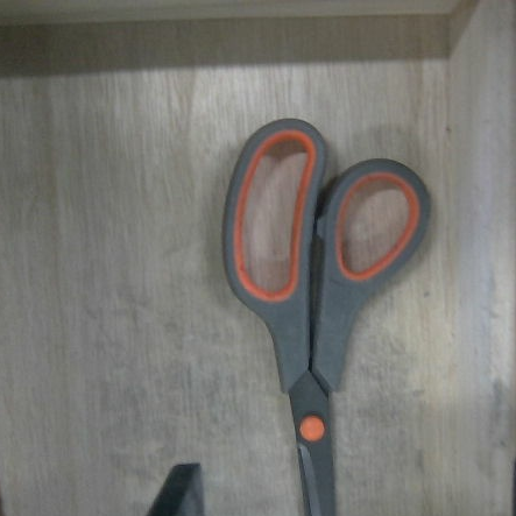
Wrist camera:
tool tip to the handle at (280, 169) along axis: 6 cm
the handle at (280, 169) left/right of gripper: left
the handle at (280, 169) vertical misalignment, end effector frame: up by 10 cm
